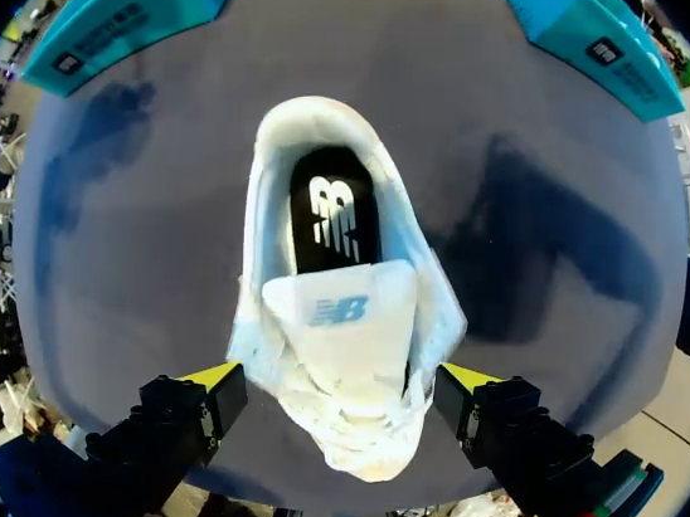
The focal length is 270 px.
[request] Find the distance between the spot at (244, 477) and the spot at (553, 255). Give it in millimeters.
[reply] 440 mm
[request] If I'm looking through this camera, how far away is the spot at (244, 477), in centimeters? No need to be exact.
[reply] 23 cm
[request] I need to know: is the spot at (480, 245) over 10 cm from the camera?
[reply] Yes
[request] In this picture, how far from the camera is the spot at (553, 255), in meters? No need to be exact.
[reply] 0.22 m
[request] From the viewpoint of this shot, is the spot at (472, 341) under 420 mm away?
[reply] Yes
